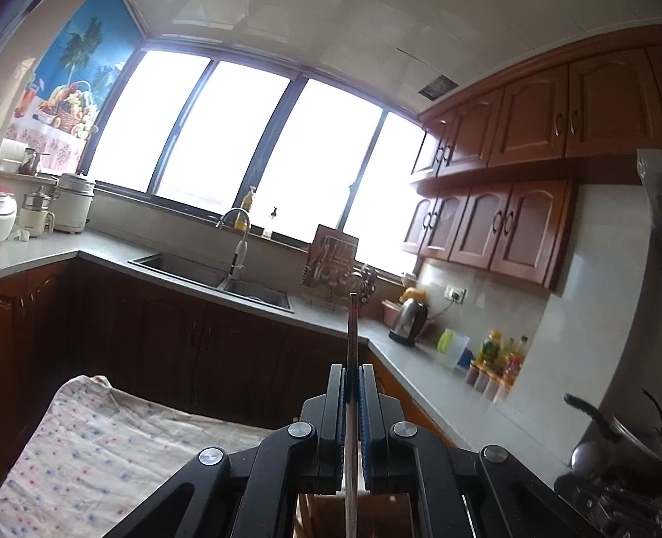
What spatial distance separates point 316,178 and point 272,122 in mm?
504

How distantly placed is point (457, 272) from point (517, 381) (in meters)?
0.972

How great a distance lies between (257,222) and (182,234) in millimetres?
499

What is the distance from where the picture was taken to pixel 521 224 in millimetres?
1045

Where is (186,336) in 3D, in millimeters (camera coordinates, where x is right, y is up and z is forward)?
(-623, -273, 1113)

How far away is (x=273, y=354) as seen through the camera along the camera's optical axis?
120.4 cm

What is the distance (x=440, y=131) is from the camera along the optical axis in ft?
5.577

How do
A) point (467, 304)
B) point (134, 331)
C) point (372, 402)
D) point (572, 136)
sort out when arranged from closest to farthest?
point (372, 402) < point (572, 136) < point (134, 331) < point (467, 304)

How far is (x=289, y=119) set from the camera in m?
1.789

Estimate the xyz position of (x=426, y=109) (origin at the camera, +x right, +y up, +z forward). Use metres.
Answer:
(0.662, 1.174, 1.797)

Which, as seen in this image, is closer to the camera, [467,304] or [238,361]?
[238,361]

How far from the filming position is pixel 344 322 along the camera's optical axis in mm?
1445

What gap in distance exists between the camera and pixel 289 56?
5.329ft

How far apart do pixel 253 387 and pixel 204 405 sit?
0.262 m

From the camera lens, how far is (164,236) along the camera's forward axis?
1.622 metres

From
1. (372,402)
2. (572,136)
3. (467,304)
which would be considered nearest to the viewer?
(372,402)

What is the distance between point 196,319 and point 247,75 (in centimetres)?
171.1

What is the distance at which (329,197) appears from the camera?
1.953 metres

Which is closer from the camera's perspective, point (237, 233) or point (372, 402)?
point (372, 402)

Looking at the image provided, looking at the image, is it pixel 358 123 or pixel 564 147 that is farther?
pixel 358 123

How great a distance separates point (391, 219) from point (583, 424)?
177.4cm

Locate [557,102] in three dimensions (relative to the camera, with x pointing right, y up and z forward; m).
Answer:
(0.916, 0.743, 0.781)

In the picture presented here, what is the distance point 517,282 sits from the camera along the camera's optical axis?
1.274 meters
